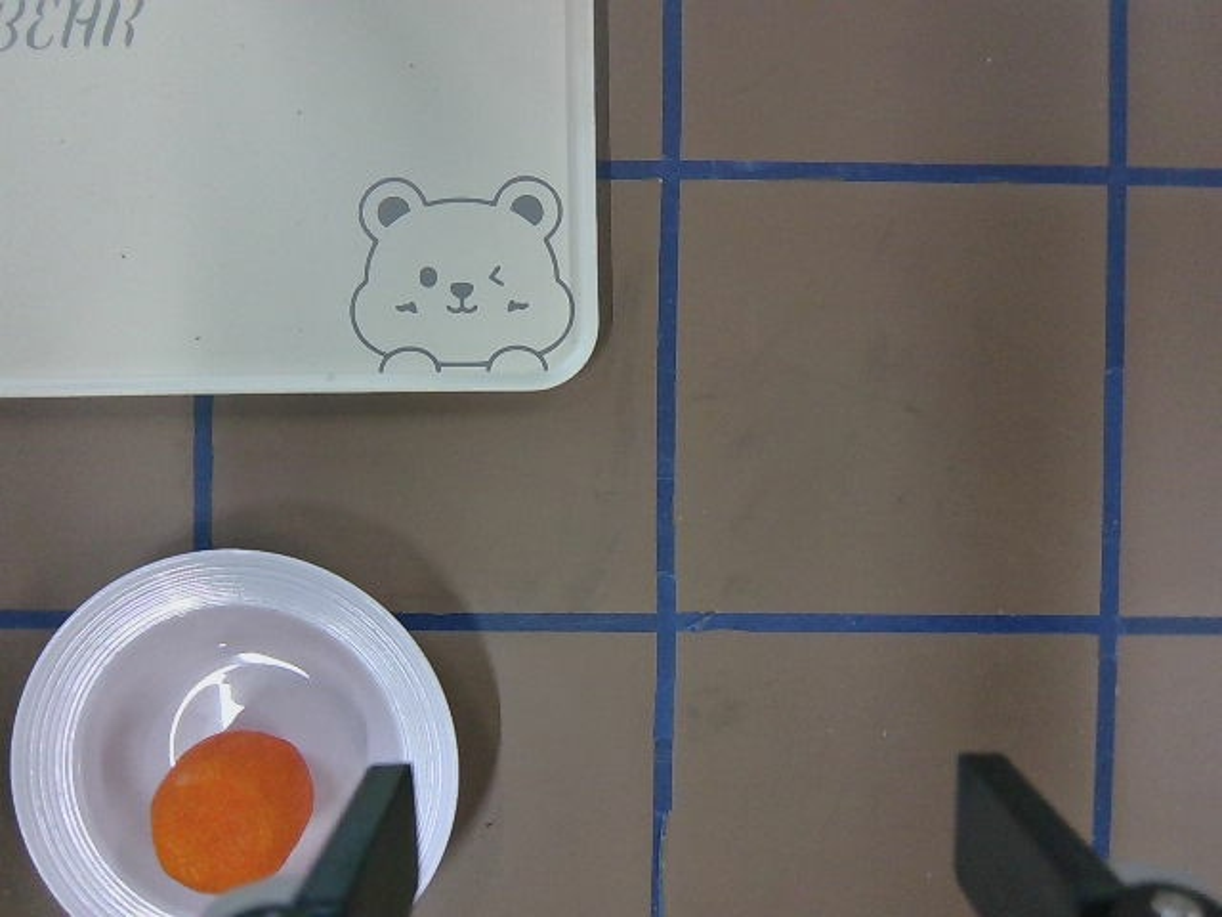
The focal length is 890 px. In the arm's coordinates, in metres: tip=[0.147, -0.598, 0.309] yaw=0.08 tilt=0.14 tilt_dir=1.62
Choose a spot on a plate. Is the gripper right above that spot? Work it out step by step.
Plate: pixel (201, 644)
Where the gripper would land: (638, 583)
Gap right in the picture ≈ -0.227 m
Gap up in the picture ≈ -0.026 m
Picture right, in the arm's axes = (cos(yaw), sin(yaw)) = (cos(0.08), sin(0.08)) = (0.997, 0.080)
Picture up, in the arm's axes = (-sin(yaw), cos(yaw)) = (-0.080, 0.997)
Move = gap right × picture right + gap up × picture up = -0.227 × (0.997, 0.080) + (-0.026) × (-0.080, 0.997) = (-0.224, -0.044) m
Target = tip + move = (0.147, -0.598) + (-0.224, -0.044) = (-0.077, -0.642) m
Length of the move = √((-0.224)² + (-0.044)²) = 0.228 m
Lined up (within 0.02 m)? 0.228 ≥ 0.02, so no
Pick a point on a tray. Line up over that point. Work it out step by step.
Tray: pixel (270, 195)
Where the gripper would land: (638, 583)
Gap right in the picture ≈ -0.189 m
Gap up in the picture ≈ 0.207 m
Picture right, in the arm's axes = (cos(yaw), sin(yaw)) = (cos(0.08), sin(0.08)) = (0.997, 0.080)
Picture up, in the arm's axes = (-sin(yaw), cos(yaw)) = (-0.080, 0.997)
Move = gap right × picture right + gap up × picture up = -0.189 × (0.997, 0.080) + 0.207 × (-0.080, 0.997) = (-0.205, 0.191) m
Target = tip + move = (0.147, -0.598) + (-0.205, 0.191) = (-0.058, -0.407) m
Length of the move = √((-0.205)² + 0.191²) = 0.280 m
Lined up to begin with (within 0.02 m)? 0.280 ≥ 0.02, so no
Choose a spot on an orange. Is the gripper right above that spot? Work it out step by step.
Orange: pixel (235, 801)
Where the gripper would land: (638, 583)
Gap right in the picture ≈ -0.190 m
Gap up in the picture ≈ -0.090 m
Picture right, in the arm's axes = (cos(yaw), sin(yaw)) = (cos(0.08), sin(0.08)) = (0.997, 0.080)
Picture up, in the arm's axes = (-sin(yaw), cos(yaw)) = (-0.080, 0.997)
Move = gap right × picture right + gap up × picture up = -0.190 × (0.997, 0.080) + (-0.090) × (-0.080, 0.997) = (-0.182, -0.105) m
Target = tip + move = (0.147, -0.598) + (-0.182, -0.105) = (-0.035, -0.703) m
Length of the move = √((-0.182)² + (-0.105)²) = 0.210 m
Lined up (within 0.02 m)? 0.210 ≥ 0.02, so no
